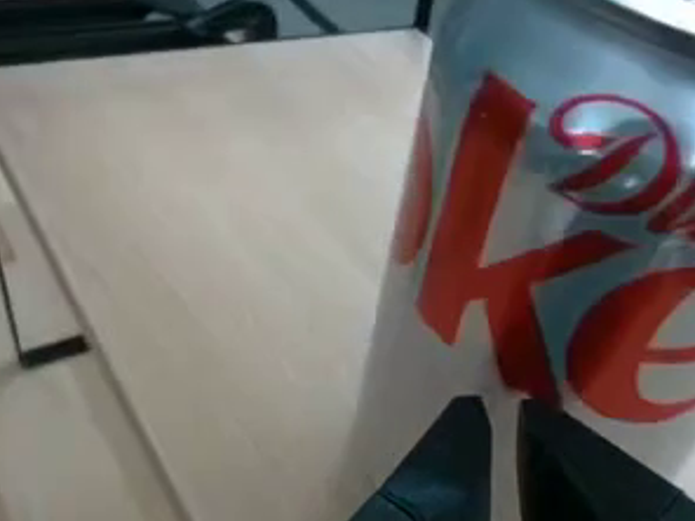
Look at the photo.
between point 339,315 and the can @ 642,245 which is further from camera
point 339,315

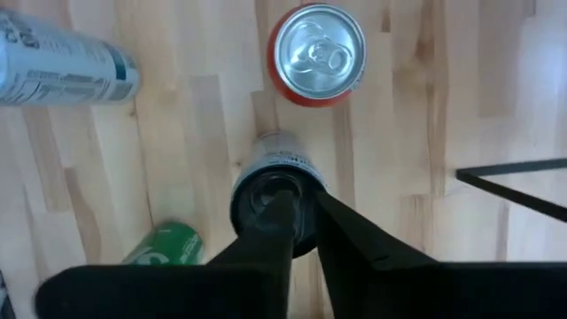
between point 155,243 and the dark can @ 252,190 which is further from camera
point 155,243

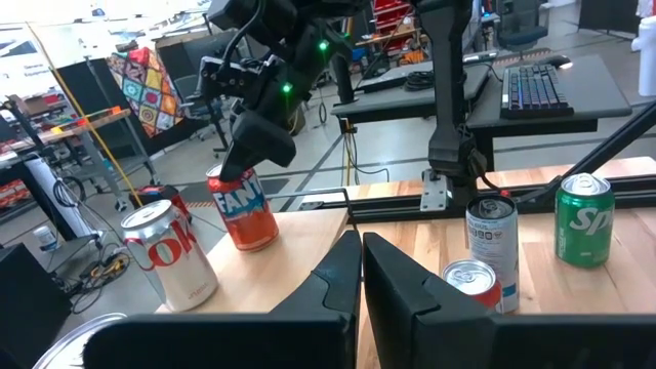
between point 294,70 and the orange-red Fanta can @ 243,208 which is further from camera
orange-red Fanta can @ 243,208

